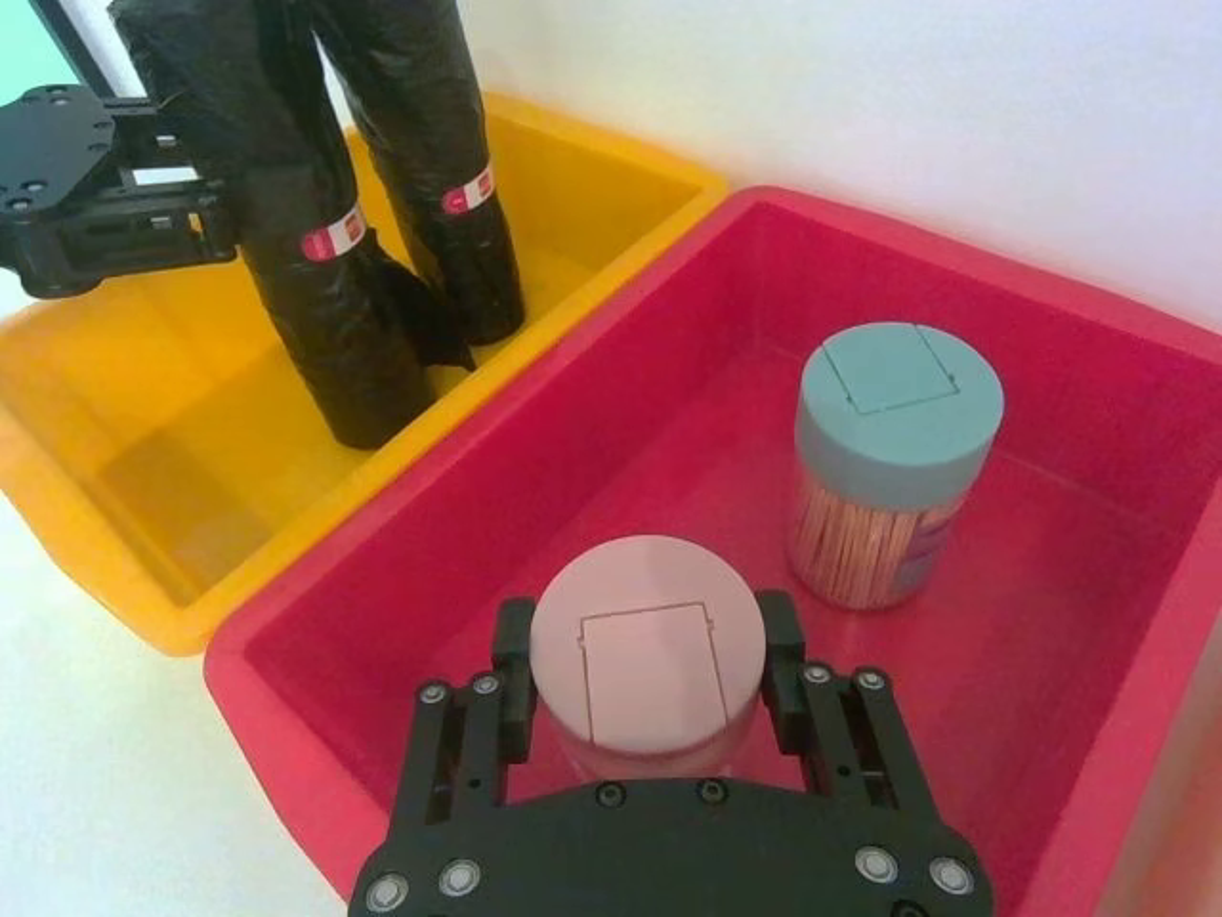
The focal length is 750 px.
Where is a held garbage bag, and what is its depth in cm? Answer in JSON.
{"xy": [314, 289], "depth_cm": 23.7}
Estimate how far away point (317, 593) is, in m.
0.19
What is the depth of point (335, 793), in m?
0.16
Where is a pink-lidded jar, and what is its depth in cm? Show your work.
Position in the image: (642, 633)
Opposite edges: (529, 647), (764, 647)
Span in the image = 764 − 529 = 235 px
Actual span ≈ 4.7 cm
Distance from the camera = focal length × actual span / span in the image = 750 × 4.7 / 235 = 15.0 cm
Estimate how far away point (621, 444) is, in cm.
26.9
